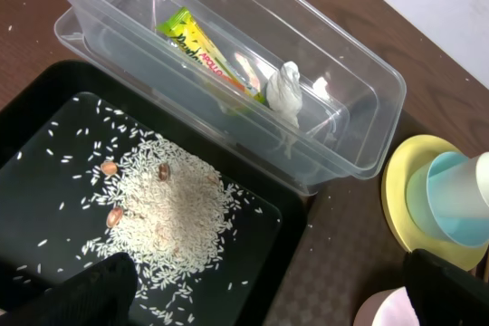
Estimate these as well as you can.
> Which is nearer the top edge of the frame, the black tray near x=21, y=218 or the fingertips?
the black tray near x=21, y=218
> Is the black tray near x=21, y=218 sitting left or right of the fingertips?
left
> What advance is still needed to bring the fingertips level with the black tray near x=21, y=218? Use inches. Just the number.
5.0
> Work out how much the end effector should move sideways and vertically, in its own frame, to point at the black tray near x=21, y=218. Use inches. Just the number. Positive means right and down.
-8.1, 3.0
